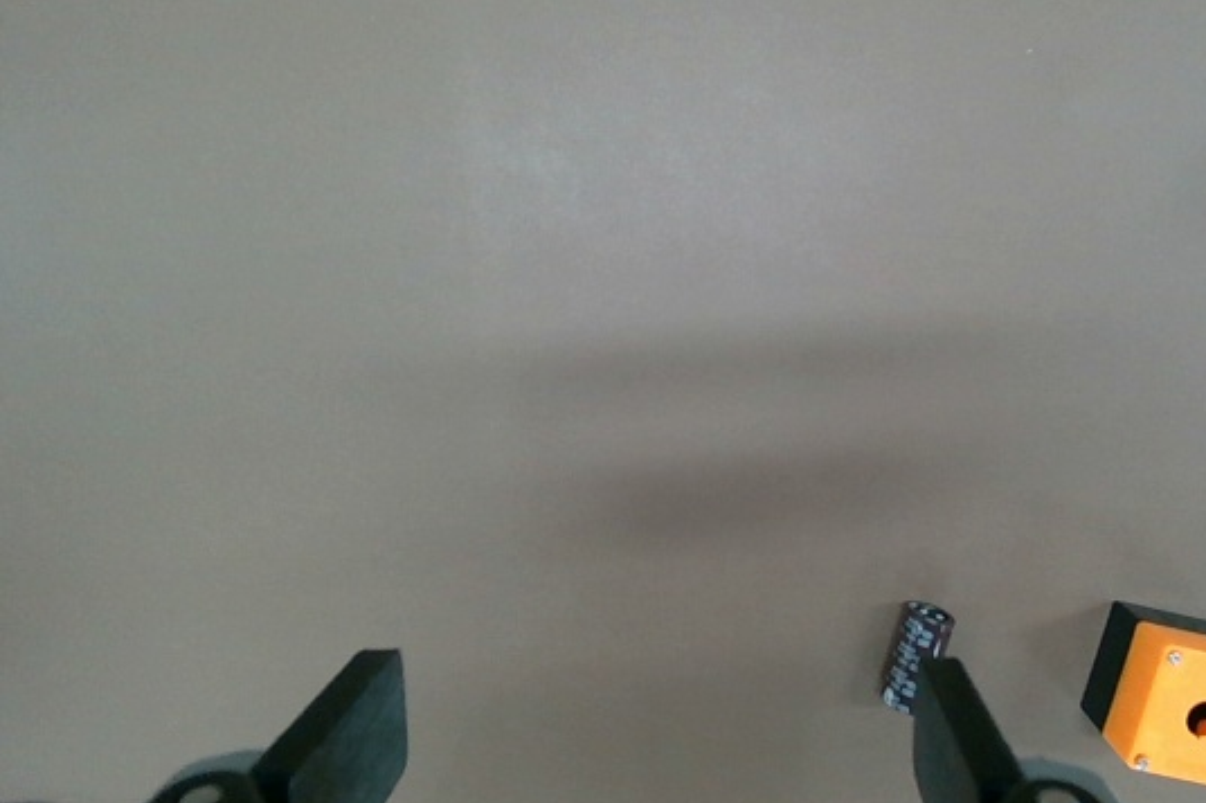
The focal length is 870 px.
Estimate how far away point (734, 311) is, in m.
0.51
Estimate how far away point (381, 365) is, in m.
0.51
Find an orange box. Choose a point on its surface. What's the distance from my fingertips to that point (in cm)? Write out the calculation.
Where the fingertips would meet: pixel (668, 678), depth ~ 16.4 cm
Orange box: pixel (1177, 693), depth ~ 49.4 cm
Forward = object depth - fingertip depth = 49.4 - 16.4 = 33.0 cm
Right of the fingertips ~ 26.9 cm
Down from the fingertips ~ 13.1 cm
Total distance = sqrt(forward**2 + right**2 + down**2) = sqrt(33.0**2 + 26.9**2 + 13.1**2) = 44.5 cm
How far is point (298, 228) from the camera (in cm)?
49.4
